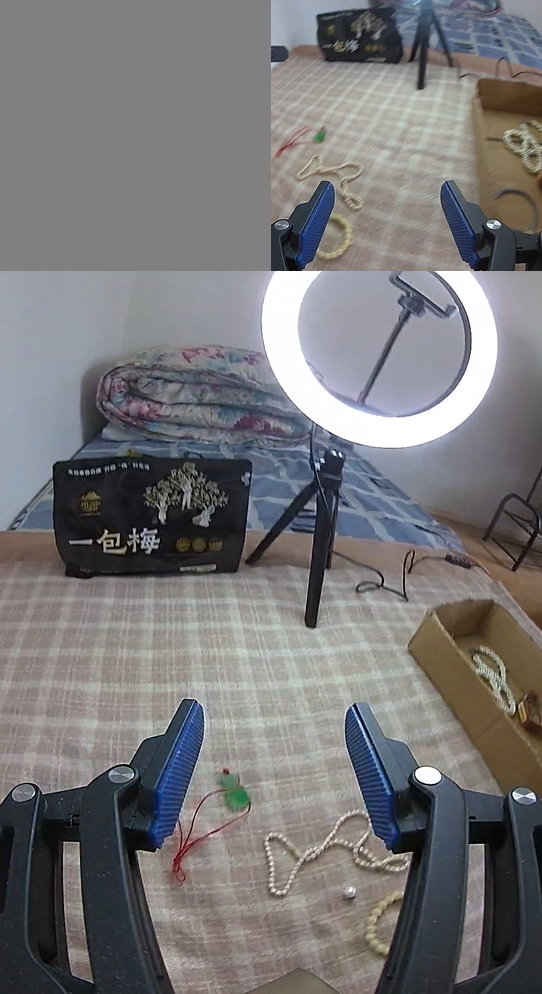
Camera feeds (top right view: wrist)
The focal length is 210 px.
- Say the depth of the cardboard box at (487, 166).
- about 20.7 cm
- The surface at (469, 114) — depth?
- about 35.9 cm
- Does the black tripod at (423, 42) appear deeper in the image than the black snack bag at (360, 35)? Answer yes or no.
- no
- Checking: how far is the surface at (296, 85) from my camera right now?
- about 45.1 cm
